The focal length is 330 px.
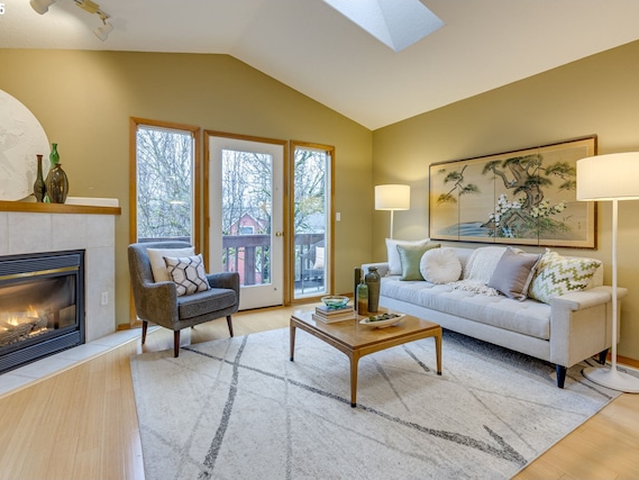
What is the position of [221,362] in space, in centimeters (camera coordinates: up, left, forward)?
(-93, 74, 249)

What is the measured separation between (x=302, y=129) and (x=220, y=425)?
11.5 feet

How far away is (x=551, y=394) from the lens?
208 centimetres

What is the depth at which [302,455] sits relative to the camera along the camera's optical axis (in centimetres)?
151

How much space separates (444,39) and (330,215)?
2.34m

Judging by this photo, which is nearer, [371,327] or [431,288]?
[371,327]

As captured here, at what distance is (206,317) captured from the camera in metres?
2.73

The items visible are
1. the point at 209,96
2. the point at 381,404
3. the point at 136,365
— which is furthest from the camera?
the point at 209,96

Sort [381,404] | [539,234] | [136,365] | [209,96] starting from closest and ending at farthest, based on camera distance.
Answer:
[381,404] < [136,365] < [539,234] < [209,96]

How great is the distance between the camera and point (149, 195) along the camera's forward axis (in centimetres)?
342

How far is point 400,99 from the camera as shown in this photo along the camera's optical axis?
3920 millimetres

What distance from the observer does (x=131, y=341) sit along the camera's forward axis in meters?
2.92

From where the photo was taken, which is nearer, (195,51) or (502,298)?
(502,298)

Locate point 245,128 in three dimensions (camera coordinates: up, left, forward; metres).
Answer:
(1.30, 0.87, 3.87)

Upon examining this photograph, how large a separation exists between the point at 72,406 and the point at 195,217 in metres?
2.11

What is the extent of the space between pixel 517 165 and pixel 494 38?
114cm

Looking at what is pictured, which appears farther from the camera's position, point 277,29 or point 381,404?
point 277,29

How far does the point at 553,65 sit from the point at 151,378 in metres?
4.03

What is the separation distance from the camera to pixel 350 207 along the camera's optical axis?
15.5 feet

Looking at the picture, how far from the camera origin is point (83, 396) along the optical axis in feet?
6.57

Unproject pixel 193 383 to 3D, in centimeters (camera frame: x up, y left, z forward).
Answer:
(-94, 83, 216)

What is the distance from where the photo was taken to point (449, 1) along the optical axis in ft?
8.24

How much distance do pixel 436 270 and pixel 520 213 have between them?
946 mm
